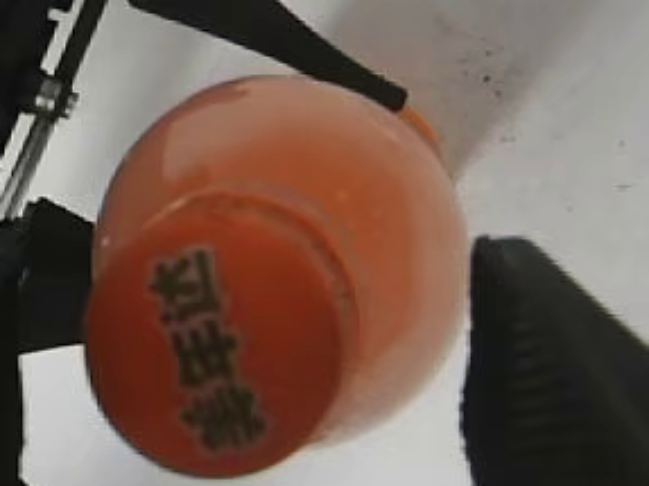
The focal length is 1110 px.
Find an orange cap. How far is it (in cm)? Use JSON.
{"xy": [218, 319], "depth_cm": 12.1}
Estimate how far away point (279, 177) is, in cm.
15.0
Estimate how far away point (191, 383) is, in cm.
12.2
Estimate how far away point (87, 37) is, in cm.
24.6
